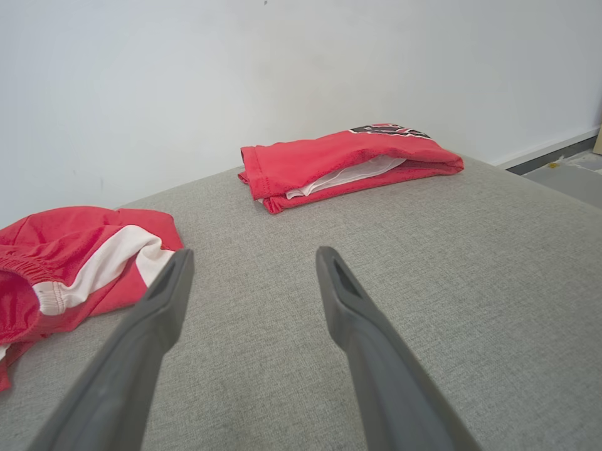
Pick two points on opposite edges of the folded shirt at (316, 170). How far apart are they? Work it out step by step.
True span: about 20.2 cm
Edge pixels: (244, 183), (443, 148)
Span in pixels = sqrt((443 - 244)^2 + (183 - 148)^2) = 202 px
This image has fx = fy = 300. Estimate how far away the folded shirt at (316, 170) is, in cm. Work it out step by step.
Distance from the camera = focal length * true span / span in pixels = 300 * 20.2 / 202 = 30.0 cm
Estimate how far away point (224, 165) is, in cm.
61.5
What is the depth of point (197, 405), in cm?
17.0
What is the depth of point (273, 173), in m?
0.31
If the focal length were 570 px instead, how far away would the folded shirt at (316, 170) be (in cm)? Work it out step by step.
Distance from the camera = focal length * true span / span in pixels = 570 * 20.2 / 202 = 57.0 cm
